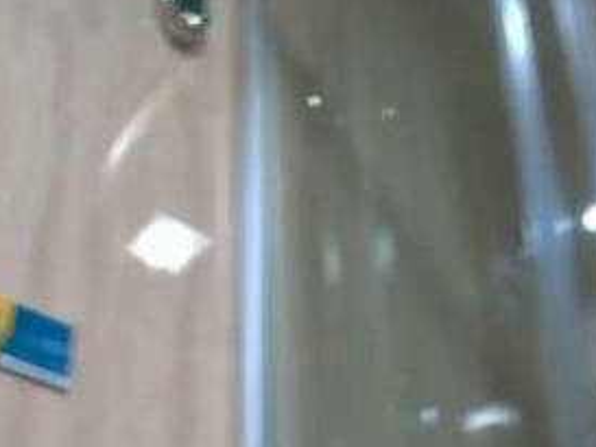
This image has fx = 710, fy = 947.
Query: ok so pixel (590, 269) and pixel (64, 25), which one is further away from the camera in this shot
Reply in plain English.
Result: Given pixel (590, 269) and pixel (64, 25), the farther one from the lens is pixel (64, 25).
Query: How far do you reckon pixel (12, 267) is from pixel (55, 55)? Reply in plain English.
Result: From pixel (12, 267) to pixel (55, 55) it is 23.6 cm.
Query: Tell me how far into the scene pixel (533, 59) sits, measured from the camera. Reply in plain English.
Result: From the viewpoint of this photo, pixel (533, 59) is 71.1 cm away.
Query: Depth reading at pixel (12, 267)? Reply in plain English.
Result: As far as I can tell, pixel (12, 267) is 72.0 cm from the camera.
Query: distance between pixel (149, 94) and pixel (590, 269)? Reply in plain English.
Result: From pixel (149, 94) to pixel (590, 269) it is 56.6 cm.
